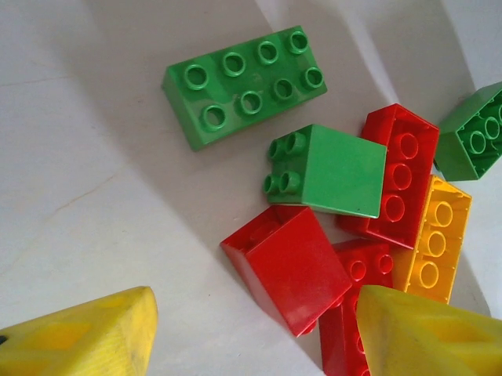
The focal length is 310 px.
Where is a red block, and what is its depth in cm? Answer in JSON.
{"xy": [286, 267], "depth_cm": 11.2}
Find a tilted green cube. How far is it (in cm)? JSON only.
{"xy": [329, 168], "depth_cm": 12.1}
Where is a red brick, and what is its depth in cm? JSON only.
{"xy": [400, 176], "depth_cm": 15.0}
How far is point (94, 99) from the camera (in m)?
0.119
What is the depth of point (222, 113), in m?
0.116
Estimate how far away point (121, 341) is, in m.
0.071
